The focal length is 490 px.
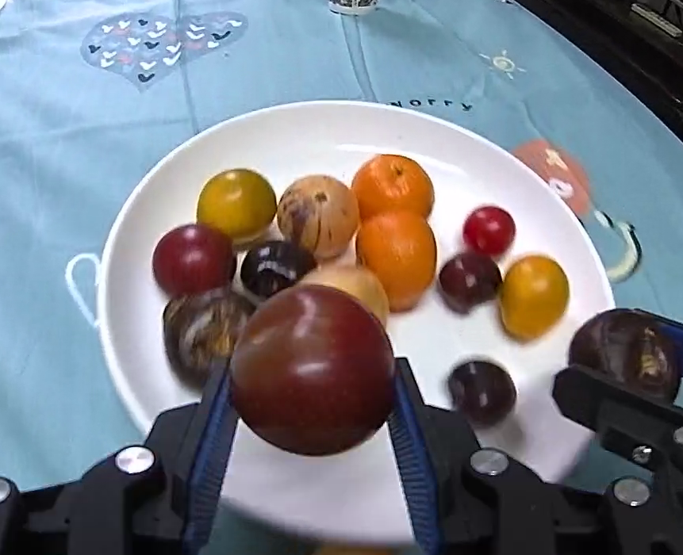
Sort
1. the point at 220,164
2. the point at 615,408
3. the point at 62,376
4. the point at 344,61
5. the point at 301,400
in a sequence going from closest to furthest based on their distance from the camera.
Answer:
the point at 301,400
the point at 615,408
the point at 62,376
the point at 220,164
the point at 344,61

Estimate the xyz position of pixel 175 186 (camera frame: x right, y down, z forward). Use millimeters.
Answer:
(-89, -48, 249)

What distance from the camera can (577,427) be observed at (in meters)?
0.190

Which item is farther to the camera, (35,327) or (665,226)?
(665,226)

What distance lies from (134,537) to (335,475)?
5.38 inches

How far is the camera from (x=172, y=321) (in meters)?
0.189

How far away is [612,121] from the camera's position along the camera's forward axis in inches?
14.74

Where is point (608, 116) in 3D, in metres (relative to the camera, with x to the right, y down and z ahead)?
(0.246, -0.141, 0.378)

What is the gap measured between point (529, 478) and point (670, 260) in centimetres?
30.1

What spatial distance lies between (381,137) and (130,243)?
0.559 feet

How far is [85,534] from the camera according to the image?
5.8 centimetres

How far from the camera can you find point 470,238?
25.8cm

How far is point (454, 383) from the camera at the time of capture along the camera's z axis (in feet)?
0.672

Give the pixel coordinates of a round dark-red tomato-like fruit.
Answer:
[312, 367]

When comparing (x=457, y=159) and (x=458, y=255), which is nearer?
(x=458, y=255)

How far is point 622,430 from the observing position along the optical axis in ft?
0.365

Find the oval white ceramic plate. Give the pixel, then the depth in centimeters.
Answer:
[151,225], 23.2 centimeters

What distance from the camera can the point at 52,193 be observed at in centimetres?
26.9

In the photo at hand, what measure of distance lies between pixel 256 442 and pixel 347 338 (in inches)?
4.36
